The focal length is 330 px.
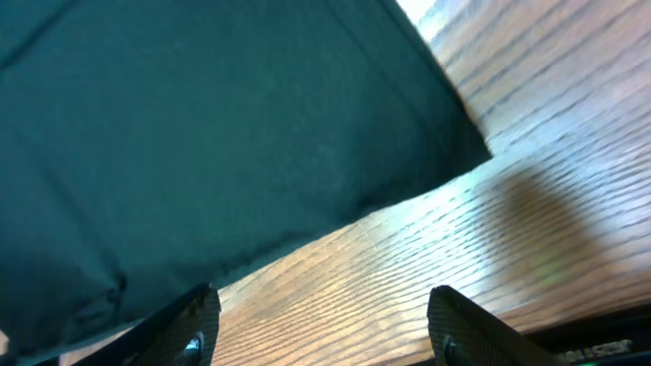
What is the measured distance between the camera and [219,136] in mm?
197

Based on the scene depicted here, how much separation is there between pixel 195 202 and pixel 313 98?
0.116 metres

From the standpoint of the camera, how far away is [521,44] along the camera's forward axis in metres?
0.135

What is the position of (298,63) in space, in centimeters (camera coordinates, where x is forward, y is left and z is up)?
(16.4, 1.2, 5.9)

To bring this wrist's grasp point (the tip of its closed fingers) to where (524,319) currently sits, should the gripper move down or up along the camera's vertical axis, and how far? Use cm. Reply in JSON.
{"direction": "down", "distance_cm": 4.5}

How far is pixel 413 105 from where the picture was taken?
15.8 centimetres

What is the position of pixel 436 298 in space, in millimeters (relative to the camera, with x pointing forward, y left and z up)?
(89, -31, -32)

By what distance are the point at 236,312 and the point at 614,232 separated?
0.259m

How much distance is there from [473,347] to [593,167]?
0.419ft

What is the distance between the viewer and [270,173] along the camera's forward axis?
0.198 metres

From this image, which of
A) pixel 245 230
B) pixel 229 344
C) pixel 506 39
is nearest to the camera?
pixel 506 39

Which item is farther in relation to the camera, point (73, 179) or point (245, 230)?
point (73, 179)

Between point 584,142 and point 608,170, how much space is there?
0.018 meters

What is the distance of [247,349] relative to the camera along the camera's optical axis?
0.973 ft

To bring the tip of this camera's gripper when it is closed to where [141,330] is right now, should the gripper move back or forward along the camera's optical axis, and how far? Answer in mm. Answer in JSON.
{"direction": "back", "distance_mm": 30}

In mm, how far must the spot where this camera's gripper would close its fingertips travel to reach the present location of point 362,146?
98

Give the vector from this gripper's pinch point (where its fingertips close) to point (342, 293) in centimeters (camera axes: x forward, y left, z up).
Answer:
(13.6, -1.4, -4.3)

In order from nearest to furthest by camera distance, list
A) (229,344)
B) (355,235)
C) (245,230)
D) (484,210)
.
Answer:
(484,210) → (355,235) → (245,230) → (229,344)

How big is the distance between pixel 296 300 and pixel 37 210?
24.0 cm

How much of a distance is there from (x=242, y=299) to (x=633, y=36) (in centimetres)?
27.5

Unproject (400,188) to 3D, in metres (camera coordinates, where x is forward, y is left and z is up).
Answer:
(0.178, -0.042, -0.004)

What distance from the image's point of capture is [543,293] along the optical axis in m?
0.185

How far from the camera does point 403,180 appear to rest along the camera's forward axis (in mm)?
175

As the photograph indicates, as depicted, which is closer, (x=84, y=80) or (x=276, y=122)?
(x=276, y=122)

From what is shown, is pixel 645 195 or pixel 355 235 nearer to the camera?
pixel 645 195

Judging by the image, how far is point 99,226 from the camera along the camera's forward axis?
0.884ft

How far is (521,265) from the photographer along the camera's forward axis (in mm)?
181
